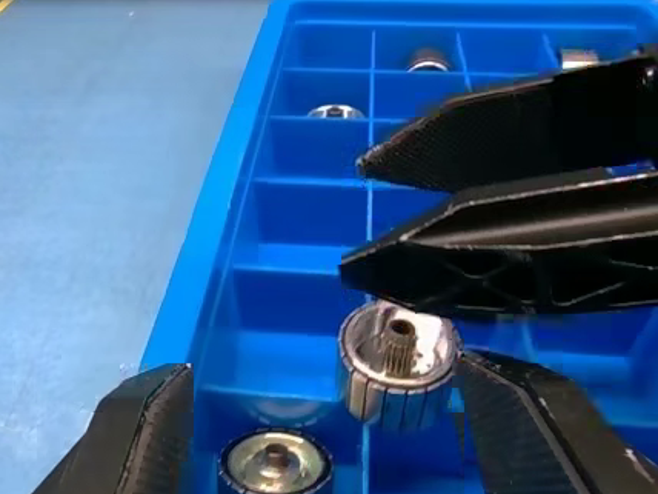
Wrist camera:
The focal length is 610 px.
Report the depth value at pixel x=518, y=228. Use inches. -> 4.2 in
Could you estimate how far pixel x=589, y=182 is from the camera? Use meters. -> 0.109 m
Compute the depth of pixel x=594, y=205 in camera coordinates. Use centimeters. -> 10.6 cm
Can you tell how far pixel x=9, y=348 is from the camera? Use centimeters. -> 27.5 cm
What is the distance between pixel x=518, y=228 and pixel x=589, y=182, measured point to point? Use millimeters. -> 14 mm
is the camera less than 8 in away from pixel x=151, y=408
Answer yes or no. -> yes
